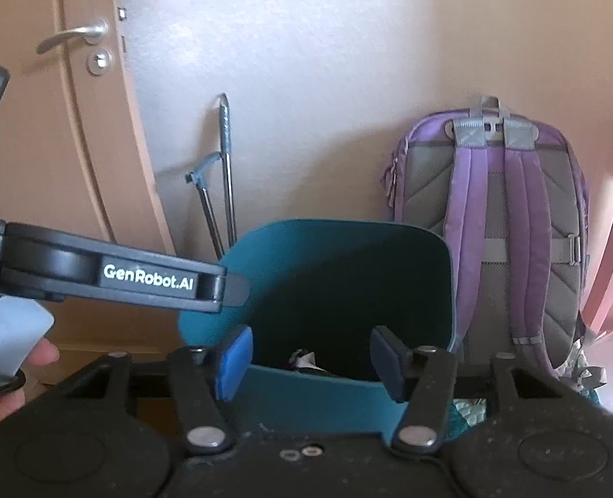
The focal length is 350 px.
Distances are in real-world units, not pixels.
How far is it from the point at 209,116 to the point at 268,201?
20.4 cm

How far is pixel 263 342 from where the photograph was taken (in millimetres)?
430

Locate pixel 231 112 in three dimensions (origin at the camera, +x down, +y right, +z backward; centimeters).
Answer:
(-25.4, -14.1, -62.4)

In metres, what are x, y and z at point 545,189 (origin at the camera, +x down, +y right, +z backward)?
(-0.084, 0.334, -0.416)

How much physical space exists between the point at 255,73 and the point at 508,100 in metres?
0.439

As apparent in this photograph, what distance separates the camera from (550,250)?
15.83 inches

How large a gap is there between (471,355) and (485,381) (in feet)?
1.553

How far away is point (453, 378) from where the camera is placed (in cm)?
7.7

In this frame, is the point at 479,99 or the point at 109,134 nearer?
the point at 479,99

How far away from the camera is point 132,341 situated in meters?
0.852

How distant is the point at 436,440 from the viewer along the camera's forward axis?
2.13 inches

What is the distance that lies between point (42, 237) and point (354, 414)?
209 millimetres

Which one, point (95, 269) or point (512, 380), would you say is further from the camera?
point (95, 269)

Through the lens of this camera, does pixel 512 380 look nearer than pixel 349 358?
Yes

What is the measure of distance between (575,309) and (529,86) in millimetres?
364

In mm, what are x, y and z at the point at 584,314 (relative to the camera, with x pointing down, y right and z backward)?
(142, 599, -592)

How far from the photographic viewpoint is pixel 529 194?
427 mm

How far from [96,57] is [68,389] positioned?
25.54 inches

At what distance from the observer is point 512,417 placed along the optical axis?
56mm

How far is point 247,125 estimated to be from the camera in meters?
0.631

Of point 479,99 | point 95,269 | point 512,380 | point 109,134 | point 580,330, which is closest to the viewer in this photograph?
point 512,380

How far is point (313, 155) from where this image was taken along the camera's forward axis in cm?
63.0

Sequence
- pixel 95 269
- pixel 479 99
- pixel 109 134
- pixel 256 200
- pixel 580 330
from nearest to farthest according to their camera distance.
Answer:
pixel 95 269 < pixel 580 330 < pixel 479 99 < pixel 109 134 < pixel 256 200
